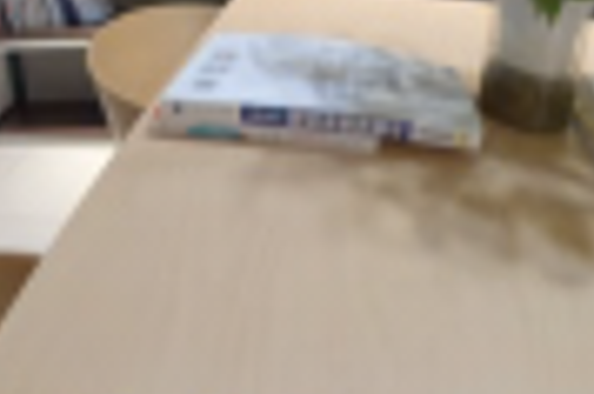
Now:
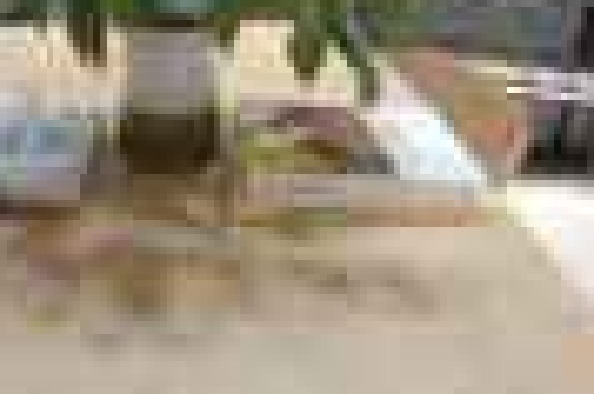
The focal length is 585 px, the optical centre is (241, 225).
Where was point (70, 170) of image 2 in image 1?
[468, 116]
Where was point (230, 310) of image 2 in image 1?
out of view
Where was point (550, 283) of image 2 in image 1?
out of view
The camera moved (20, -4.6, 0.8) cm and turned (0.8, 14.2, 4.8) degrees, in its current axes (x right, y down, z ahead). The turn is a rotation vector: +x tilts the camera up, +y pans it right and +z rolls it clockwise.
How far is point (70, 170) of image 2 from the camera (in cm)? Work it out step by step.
Same point in image 1: (468, 116)
Lens distortion: too large to triangulate
Depth ≈ 46.2 cm
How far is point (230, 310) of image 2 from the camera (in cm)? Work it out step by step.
Same point in image 1: out of view, so can't triangulate
Depth ≈ 38.0 cm
